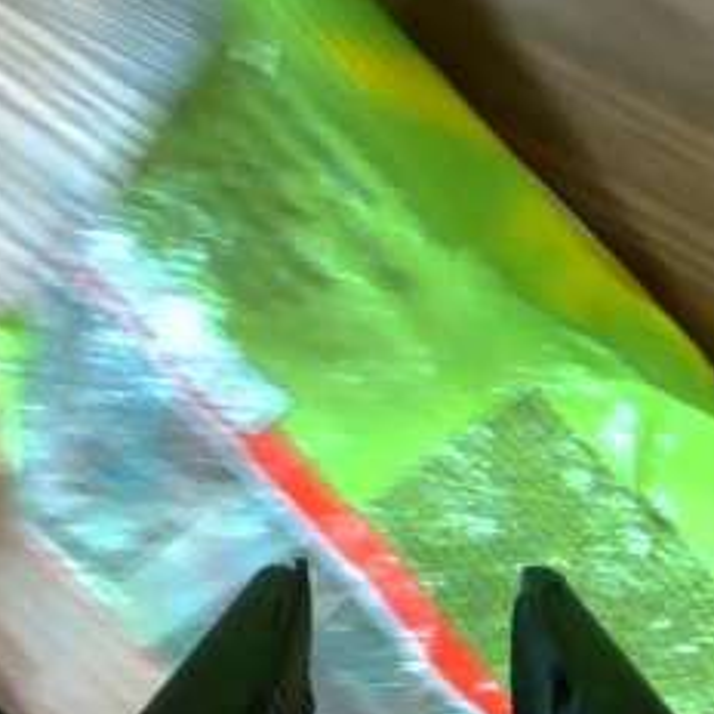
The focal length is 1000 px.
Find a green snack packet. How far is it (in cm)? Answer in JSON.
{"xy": [497, 429], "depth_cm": 14.0}
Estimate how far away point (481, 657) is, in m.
0.15
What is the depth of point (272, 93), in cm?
14.3
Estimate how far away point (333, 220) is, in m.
0.14
